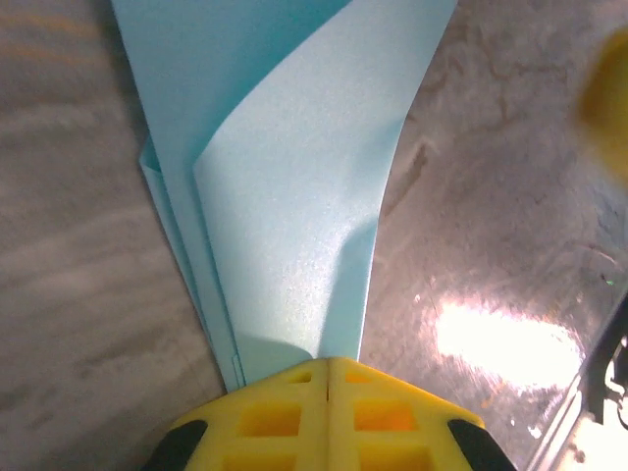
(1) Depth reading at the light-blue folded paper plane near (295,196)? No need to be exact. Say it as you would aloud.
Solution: Eight centimetres
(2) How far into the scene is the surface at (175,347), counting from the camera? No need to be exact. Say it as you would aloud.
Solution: Seven centimetres
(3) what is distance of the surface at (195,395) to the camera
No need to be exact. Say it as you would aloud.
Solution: Seven centimetres
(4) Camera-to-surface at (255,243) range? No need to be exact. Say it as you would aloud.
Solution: Seven centimetres
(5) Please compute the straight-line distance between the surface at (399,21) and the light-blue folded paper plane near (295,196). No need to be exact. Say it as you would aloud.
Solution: Five centimetres
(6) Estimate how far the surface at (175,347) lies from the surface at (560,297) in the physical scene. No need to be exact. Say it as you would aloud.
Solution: Twenty centimetres
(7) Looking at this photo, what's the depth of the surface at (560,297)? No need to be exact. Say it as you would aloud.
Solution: Twenty centimetres
